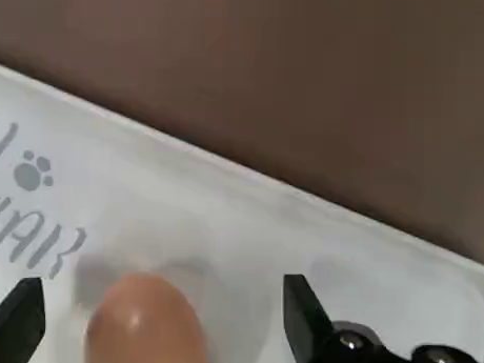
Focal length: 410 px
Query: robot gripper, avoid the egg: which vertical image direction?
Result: up
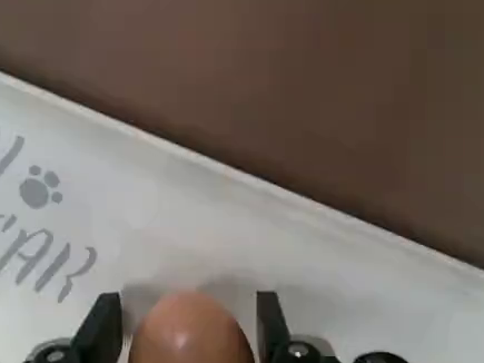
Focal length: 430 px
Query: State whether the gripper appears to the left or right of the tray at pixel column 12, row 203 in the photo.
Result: right
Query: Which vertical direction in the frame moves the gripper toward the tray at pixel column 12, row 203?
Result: up
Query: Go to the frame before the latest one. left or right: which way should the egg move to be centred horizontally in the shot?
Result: right
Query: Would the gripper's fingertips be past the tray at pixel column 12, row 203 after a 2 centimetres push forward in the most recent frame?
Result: yes
